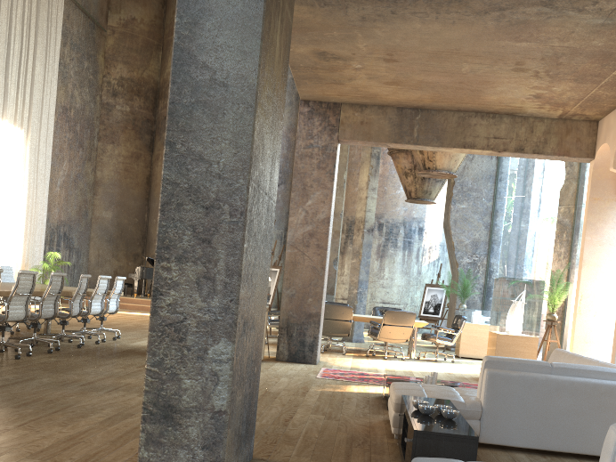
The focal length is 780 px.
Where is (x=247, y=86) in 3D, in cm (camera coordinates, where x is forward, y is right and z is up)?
(395, -30, 70)

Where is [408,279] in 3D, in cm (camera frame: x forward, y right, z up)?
(2492, 318, -157)

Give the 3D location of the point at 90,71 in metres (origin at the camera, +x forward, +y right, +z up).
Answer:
(25.07, -6.80, 4.92)

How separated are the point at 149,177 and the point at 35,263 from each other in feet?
23.0

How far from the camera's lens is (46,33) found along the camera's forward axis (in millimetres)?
21361

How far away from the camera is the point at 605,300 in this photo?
11.3 metres

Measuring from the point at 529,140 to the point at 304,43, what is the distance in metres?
4.06

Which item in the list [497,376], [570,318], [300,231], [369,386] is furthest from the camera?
[570,318]

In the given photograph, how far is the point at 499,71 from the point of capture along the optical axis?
9.49 metres

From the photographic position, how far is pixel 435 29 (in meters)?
8.27

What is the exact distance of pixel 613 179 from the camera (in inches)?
449

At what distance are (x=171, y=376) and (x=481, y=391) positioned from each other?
3161 millimetres

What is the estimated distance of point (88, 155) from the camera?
25.3 meters

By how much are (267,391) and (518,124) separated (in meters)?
5.78

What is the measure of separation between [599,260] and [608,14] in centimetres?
475

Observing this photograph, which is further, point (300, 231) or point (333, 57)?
point (300, 231)

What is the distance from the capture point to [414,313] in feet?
44.7

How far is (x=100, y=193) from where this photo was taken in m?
26.1

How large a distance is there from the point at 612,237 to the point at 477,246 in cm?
648

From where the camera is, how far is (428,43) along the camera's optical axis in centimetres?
871

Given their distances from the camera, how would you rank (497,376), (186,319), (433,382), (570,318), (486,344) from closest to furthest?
(186,319), (497,376), (433,382), (486,344), (570,318)

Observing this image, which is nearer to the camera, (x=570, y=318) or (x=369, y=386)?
(x=369, y=386)

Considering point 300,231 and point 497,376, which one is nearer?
point 497,376
